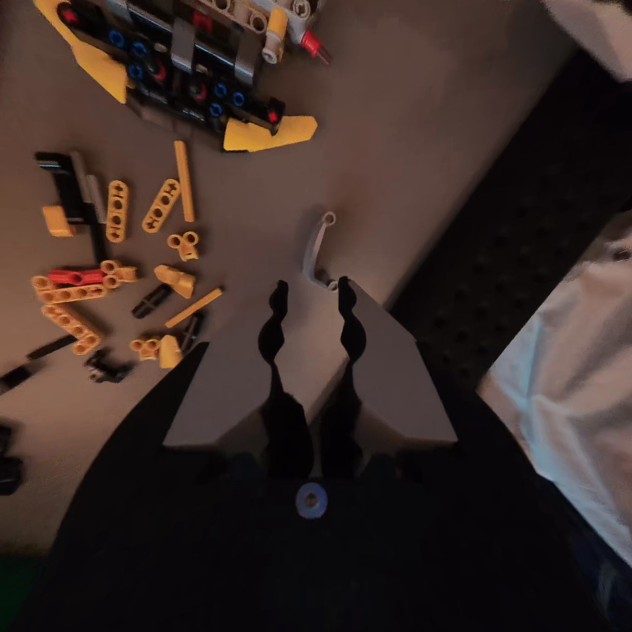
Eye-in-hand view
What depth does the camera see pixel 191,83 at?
10.9 cm
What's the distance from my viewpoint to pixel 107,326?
16.1 cm
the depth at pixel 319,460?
21.1 cm
